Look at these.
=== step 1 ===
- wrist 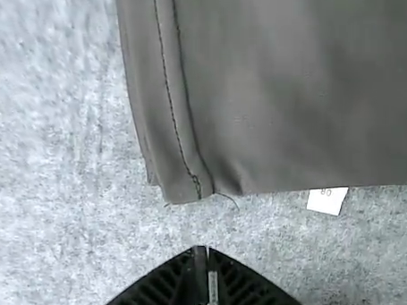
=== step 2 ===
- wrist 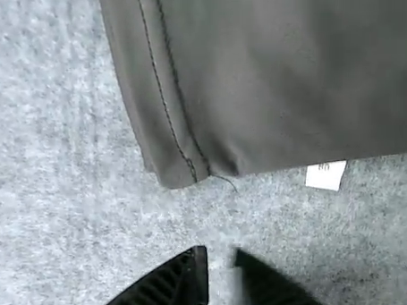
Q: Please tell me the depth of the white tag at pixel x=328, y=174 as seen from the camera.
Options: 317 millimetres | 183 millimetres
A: 183 millimetres
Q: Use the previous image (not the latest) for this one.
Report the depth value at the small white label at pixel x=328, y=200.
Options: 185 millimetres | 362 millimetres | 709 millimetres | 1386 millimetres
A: 185 millimetres
